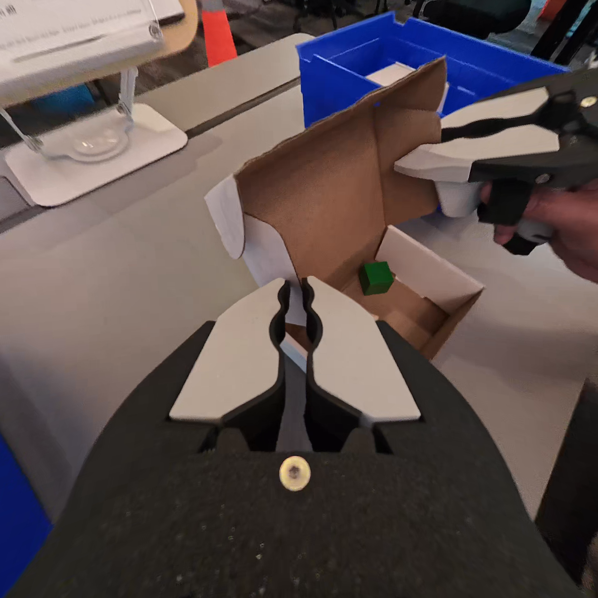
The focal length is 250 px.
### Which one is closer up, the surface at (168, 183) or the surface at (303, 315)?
the surface at (303, 315)

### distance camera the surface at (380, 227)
23.7 cm

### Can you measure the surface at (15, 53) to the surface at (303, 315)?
35.4 cm

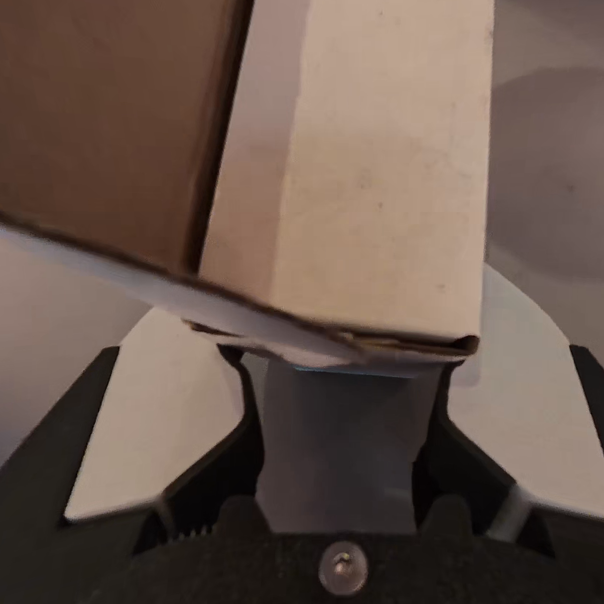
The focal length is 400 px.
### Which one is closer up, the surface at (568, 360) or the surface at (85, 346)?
the surface at (568, 360)

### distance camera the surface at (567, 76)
17.2 cm

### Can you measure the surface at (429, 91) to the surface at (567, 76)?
15.5 cm

